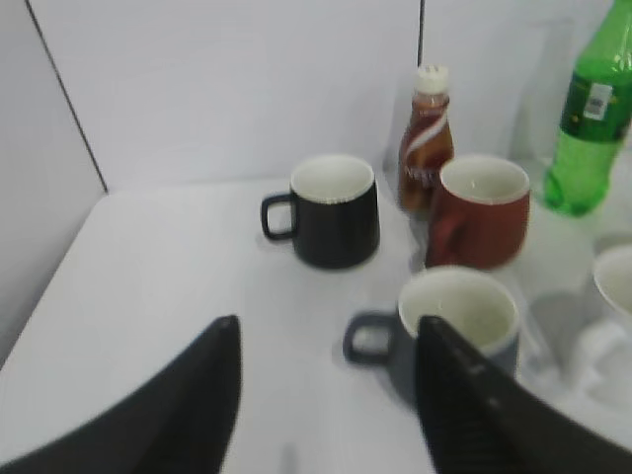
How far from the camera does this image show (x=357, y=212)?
439 millimetres

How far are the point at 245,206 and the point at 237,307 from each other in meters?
0.159

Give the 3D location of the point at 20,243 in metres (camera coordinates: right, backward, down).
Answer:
(-0.286, -0.474, 0.022)

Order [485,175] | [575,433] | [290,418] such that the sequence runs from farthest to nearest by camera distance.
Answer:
[485,175] > [290,418] > [575,433]

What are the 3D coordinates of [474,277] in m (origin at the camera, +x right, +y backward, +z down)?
(0.112, -0.346, 0.041)

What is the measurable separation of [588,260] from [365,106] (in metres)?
0.282

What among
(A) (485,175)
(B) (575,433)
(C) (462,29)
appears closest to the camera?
(B) (575,433)

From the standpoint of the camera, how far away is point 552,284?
0.444m

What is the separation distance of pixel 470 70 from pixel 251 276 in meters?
0.331

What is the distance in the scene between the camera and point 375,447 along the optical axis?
334 mm

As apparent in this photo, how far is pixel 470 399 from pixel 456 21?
50.4 centimetres

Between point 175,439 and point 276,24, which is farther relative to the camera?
point 276,24

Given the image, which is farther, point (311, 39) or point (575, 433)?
point (311, 39)

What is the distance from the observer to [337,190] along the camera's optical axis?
19.15 inches

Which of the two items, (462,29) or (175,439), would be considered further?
(462,29)

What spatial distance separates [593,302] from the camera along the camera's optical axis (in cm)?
32.9

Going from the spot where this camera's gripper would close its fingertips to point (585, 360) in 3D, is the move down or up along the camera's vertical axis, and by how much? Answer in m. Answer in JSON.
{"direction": "down", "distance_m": 0.053}

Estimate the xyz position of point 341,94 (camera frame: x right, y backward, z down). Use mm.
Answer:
(29, -556, -144)

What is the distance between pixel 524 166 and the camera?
608 millimetres

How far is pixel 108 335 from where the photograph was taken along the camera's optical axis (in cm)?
42.9

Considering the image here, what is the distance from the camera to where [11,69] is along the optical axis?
0.460m

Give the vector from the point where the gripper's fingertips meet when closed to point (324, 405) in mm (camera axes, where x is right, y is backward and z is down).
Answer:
(3, -242, 102)

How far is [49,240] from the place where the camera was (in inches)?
20.34

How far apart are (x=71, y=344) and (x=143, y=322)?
0.199ft

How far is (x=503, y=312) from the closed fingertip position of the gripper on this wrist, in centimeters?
24.3

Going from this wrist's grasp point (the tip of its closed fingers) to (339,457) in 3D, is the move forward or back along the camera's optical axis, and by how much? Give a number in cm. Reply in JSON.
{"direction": "forward", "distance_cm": 21.1}

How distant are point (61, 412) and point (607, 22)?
0.554 m
